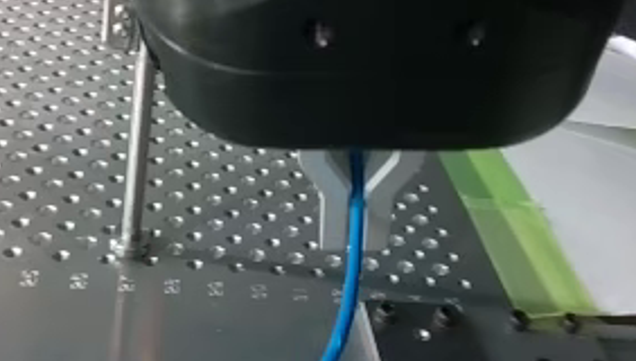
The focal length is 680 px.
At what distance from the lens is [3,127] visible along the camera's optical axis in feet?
1.210

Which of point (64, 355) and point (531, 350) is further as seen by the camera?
point (531, 350)

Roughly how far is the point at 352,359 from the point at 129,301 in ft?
0.330

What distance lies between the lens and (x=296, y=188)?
389 millimetres

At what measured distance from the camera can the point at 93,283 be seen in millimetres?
298

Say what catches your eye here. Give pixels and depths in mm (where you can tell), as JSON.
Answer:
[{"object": "plain post", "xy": [136, 152], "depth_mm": 287}, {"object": "cable", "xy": [346, 317]}]

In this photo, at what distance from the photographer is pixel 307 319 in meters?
0.312

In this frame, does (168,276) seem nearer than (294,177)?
Yes

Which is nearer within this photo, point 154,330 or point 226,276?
point 154,330

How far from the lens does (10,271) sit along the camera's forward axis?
0.291 meters

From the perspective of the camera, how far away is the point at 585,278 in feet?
1.271

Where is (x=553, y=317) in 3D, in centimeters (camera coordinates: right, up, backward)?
(12.1, -7.0, -35.3)

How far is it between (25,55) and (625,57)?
0.634 meters

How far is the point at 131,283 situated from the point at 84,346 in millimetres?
40

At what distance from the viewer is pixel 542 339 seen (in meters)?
0.338

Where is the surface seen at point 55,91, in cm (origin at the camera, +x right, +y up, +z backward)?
(-15.8, 5.4, -41.2)

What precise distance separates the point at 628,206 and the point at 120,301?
0.344 m

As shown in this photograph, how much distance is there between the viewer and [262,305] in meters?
0.311
